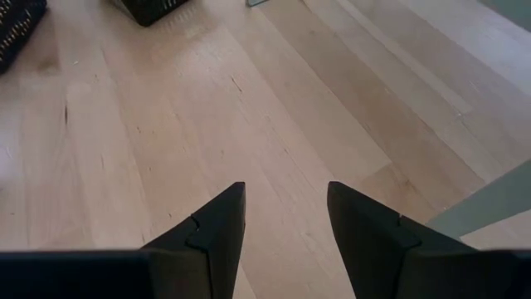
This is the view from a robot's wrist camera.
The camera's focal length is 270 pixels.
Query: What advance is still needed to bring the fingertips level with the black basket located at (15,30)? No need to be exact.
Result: 25 centimeters
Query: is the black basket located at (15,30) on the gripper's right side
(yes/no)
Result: No
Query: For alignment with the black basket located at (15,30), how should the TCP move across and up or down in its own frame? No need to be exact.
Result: Left: 30 centimeters, up: 7 centimeters
